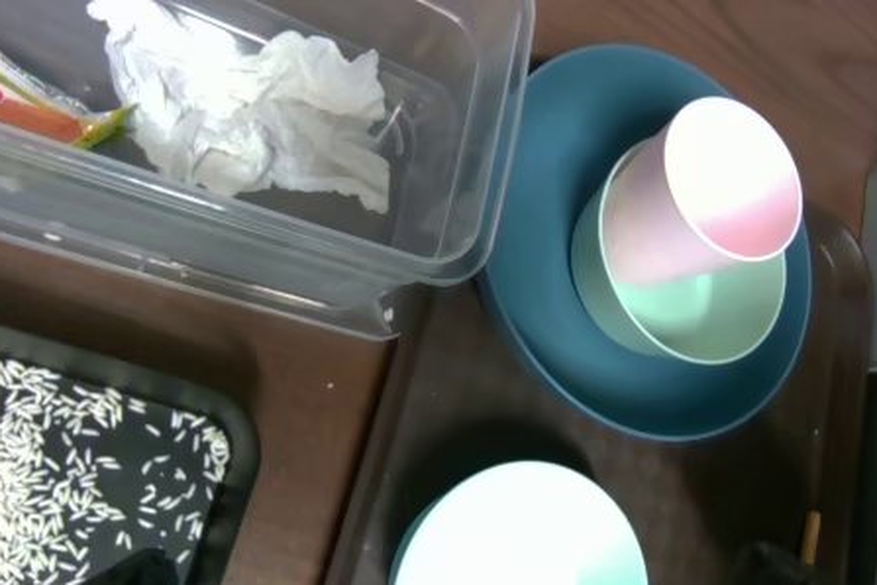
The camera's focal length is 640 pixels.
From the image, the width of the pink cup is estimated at 9 centimetres.
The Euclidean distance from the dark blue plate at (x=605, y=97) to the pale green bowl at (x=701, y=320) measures 13 centimetres.
